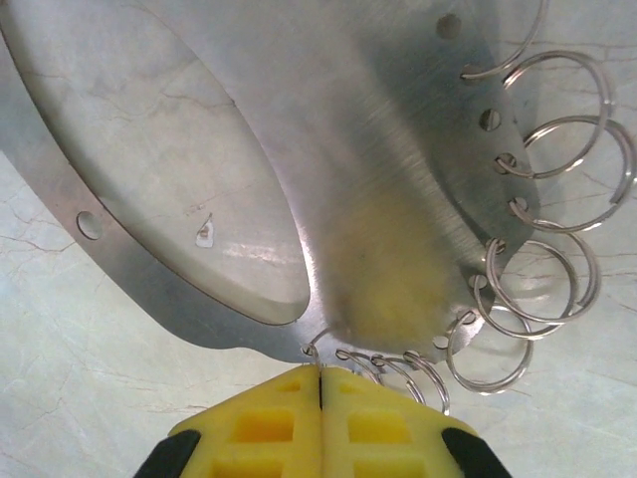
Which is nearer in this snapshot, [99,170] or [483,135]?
[483,135]

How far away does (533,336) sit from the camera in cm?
9.8

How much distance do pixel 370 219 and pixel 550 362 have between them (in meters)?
0.06

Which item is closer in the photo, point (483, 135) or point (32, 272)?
point (483, 135)

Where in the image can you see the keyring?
(469, 75)

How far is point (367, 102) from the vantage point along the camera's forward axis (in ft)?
0.28

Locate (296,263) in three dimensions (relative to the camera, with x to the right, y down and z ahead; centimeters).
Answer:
(-0.5, 0.6, 10.9)

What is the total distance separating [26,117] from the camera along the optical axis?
113mm

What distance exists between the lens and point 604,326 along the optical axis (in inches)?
3.68

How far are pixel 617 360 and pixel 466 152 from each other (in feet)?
0.22

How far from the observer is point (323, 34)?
0.271 ft

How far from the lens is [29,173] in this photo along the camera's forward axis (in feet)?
0.40

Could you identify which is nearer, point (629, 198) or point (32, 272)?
point (629, 198)

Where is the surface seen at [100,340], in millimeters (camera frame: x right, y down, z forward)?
(-79, 37, 143)

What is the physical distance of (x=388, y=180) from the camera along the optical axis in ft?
0.29

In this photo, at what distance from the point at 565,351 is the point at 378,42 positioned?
0.09 meters

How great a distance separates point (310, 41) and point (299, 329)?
7.5 cm

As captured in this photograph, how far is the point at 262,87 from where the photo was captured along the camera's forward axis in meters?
0.09
